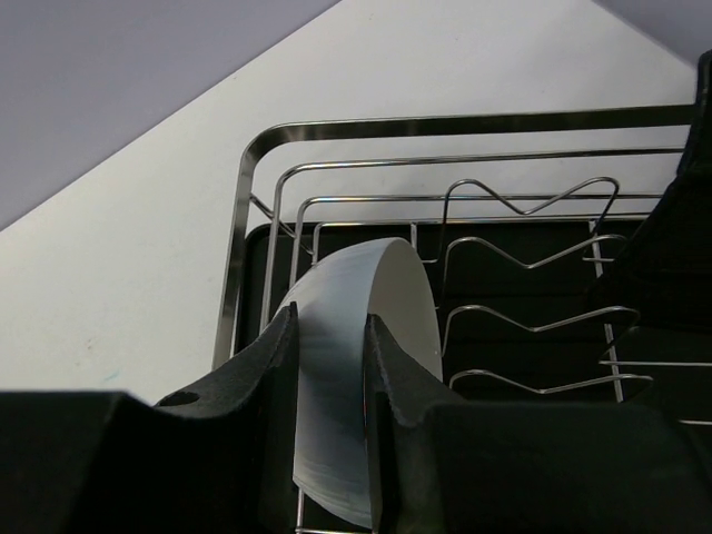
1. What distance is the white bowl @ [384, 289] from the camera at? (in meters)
Around 0.161 meters.
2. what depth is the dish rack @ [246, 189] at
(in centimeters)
I'd say 21.4 centimeters.
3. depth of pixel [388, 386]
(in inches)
About 3.3 inches.
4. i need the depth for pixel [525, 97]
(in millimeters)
Looks like 353 millimeters.
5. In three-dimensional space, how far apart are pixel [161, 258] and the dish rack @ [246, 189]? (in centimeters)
The distance is about 17.2 centimeters.
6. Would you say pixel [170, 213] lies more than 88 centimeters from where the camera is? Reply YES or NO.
NO
